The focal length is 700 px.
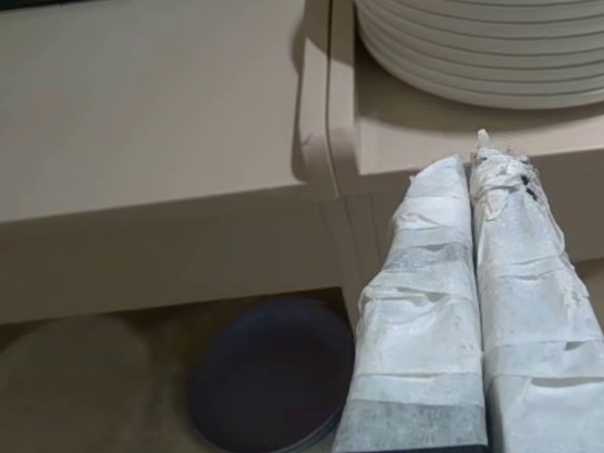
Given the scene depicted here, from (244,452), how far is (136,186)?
0.399 meters

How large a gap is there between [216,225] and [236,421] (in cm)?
39.8

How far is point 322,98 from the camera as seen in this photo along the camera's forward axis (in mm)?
400

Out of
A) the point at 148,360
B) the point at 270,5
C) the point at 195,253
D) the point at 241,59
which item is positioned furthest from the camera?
the point at 148,360

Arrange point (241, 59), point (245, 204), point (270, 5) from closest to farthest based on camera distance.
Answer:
point (245, 204) → point (241, 59) → point (270, 5)

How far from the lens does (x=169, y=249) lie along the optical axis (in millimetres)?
438

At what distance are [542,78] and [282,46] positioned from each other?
0.657ft

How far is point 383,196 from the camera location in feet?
1.293

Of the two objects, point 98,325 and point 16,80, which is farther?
point 98,325

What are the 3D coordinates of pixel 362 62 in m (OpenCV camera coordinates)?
(0.041, -0.107, 0.456)

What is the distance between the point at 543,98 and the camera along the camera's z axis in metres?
0.372

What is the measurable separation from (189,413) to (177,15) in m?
0.418

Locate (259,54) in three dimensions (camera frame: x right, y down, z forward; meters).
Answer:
(-0.028, -0.120, 0.496)

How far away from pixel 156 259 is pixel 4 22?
11.42 inches

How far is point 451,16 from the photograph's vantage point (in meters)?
0.362

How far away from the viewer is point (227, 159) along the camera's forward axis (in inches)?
16.45

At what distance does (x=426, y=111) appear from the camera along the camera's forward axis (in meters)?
0.411

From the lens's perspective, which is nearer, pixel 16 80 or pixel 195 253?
pixel 195 253

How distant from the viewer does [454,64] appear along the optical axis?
38.3 centimetres

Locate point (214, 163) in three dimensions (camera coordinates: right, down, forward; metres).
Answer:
(-0.049, -0.037, 0.419)

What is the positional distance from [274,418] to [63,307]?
33.1 centimetres

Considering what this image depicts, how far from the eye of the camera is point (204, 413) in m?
0.774

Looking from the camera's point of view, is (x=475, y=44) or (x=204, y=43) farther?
(x=204, y=43)
